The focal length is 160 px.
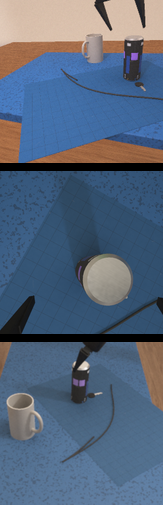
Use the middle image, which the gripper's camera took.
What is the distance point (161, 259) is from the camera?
303 millimetres

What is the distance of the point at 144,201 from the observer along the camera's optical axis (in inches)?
12.04

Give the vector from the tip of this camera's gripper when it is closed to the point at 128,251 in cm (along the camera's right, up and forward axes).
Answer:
(7.9, 4.1, 16.8)

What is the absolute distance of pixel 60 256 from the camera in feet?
0.931

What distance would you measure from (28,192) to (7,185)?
4.0 centimetres

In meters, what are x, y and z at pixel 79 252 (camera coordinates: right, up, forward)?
(-0.003, 0.000, 0.288)

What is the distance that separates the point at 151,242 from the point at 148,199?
87mm

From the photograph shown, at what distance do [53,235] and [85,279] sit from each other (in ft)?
0.503

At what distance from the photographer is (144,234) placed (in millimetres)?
302

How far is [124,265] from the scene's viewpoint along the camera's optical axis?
15.7 centimetres

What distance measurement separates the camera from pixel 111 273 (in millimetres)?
155

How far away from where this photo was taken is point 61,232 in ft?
0.939

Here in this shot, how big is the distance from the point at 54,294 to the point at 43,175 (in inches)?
8.56

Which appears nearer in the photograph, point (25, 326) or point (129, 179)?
point (25, 326)

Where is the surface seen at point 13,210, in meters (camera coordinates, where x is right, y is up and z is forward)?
(-0.122, 0.075, 0.280)

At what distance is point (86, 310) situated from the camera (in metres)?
0.284

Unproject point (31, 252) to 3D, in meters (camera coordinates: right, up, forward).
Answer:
(-0.089, 0.001, 0.279)

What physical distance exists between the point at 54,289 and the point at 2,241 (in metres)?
0.125

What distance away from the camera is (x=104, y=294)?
0.153m

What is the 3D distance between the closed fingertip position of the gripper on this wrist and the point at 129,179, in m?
0.267

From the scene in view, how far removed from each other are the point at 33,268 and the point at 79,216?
0.125 meters

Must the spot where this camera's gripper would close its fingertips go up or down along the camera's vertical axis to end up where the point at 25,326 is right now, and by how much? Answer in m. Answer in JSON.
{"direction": "down", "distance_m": 0.089}
